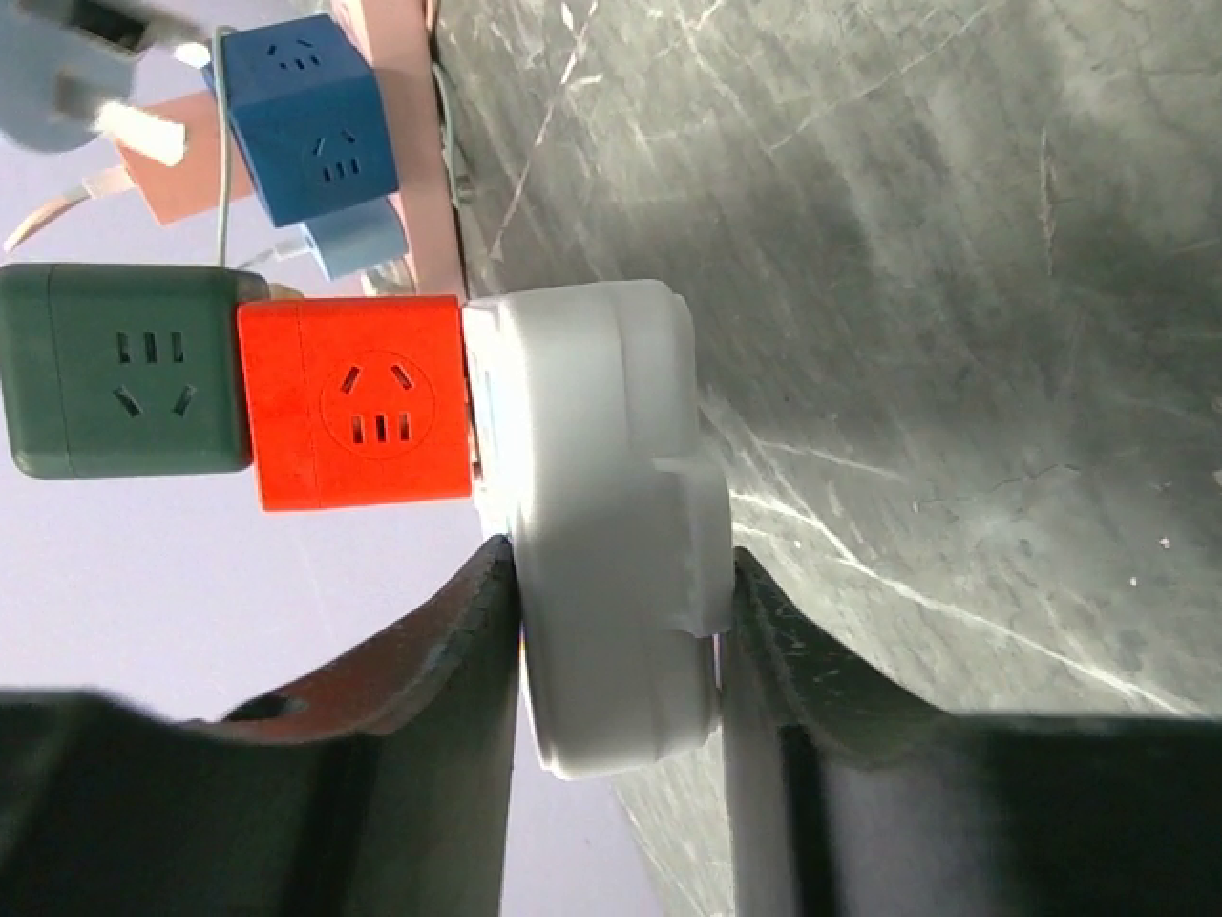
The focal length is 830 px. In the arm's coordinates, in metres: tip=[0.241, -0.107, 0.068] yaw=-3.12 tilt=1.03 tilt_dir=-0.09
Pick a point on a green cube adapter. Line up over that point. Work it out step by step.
Green cube adapter: at (115, 333)
Going straight down, the gripper lands at: (902, 436)
Gap right in the image: about -0.127 m
Gap up in the image: about -0.002 m
Image right, in the arm's axes = (cos(yaw), sin(yaw)) = (cos(-3.12), sin(-3.12)) = (-1.000, -0.022)
Image up, in the arm's axes = (-sin(yaw), cos(yaw)) = (0.022, -1.000)
Move = gap right * image right + gap up * image up = -0.127 * (-1.000, -0.022) + (-0.002) * (0.022, -1.000) = (0.127, 0.005) m
New position = tip + move = (0.241, -0.107) + (0.127, 0.005) = (0.368, -0.102) m
Length of the move = sqrt(0.127^2 + 0.005^2) = 0.127 m
Lined up to begin with (within 0.02 m)? 0.127 >= 0.02, so no
